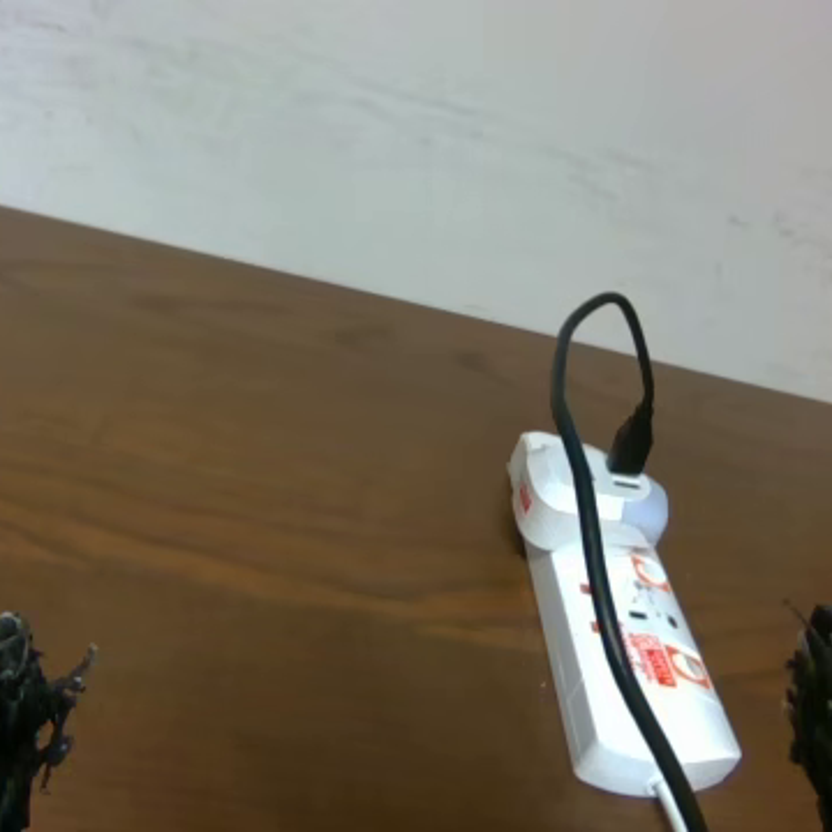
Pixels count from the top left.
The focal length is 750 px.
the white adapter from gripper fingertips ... 208 millimetres
